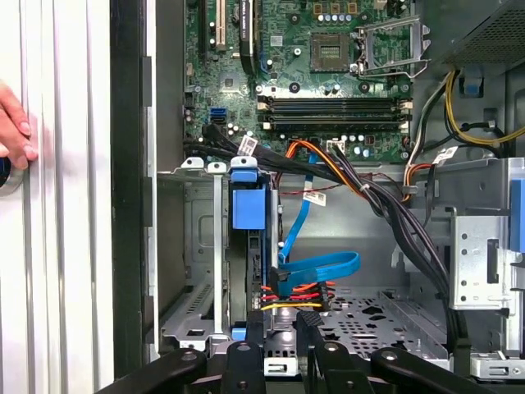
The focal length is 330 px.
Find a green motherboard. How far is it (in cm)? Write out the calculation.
Position in the image: (307, 53)
Edge pixels: (185, 81), (409, 81)
Apparent size = 409 - 185 = 224 px
Actual size: about 24.3 cm
Depth = focal length * actual size / apparent size = 330 * 24.3 / 224 = 35.8 cm
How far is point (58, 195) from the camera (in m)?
0.383
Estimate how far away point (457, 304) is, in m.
0.208
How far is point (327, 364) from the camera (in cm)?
10.2
